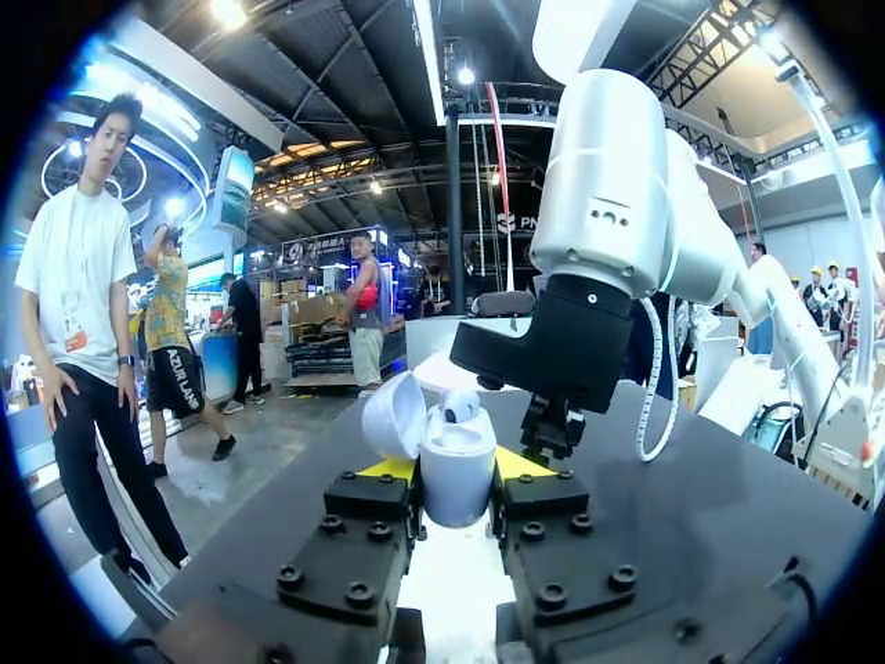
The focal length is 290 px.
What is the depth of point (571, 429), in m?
0.158
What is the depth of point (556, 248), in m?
0.160
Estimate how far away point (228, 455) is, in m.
1.402
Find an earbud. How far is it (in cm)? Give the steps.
Location: (459, 404)
Endpoints: (441, 406), (479, 406)
Size in pixels = 479 - 441 = 38 px
Real size ≈ 1.3 cm
Distance from the camera = focal length · real size / size in pixels = 290 · 1.3 / 38 = 9.9 cm
